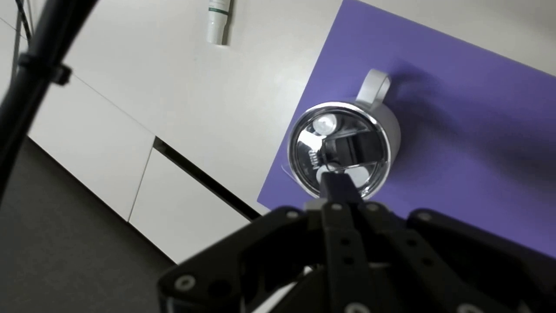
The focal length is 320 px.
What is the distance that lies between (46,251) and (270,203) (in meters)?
0.349

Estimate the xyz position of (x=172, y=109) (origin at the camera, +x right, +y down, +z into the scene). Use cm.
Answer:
(-15.3, -6.9, 45.5)

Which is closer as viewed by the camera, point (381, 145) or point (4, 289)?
point (381, 145)

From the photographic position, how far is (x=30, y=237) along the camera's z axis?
480mm

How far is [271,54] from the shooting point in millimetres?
375

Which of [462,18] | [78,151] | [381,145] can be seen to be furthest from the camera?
[78,151]

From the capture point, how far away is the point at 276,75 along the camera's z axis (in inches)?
14.88

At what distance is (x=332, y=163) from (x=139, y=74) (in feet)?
1.128

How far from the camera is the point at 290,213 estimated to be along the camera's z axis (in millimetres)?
120

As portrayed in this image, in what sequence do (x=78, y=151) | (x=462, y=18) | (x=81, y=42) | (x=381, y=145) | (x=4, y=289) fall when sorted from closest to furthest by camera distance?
(x=381, y=145) < (x=462, y=18) < (x=4, y=289) < (x=81, y=42) < (x=78, y=151)

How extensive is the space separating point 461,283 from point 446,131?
271mm

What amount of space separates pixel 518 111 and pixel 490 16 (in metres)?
0.088

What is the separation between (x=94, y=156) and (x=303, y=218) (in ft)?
1.767

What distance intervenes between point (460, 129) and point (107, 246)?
0.531m

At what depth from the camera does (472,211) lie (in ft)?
1.050

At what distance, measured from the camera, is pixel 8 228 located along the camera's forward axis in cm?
47.7

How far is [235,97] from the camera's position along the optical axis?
1.341 ft

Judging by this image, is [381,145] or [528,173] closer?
[381,145]

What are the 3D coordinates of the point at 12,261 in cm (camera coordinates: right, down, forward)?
(-37.1, 14.3, 44.3)

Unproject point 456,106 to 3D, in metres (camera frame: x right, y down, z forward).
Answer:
(0.170, -0.049, 0.306)

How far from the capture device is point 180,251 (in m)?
0.512

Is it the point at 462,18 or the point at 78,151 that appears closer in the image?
the point at 462,18

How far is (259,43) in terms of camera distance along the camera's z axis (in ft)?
1.240
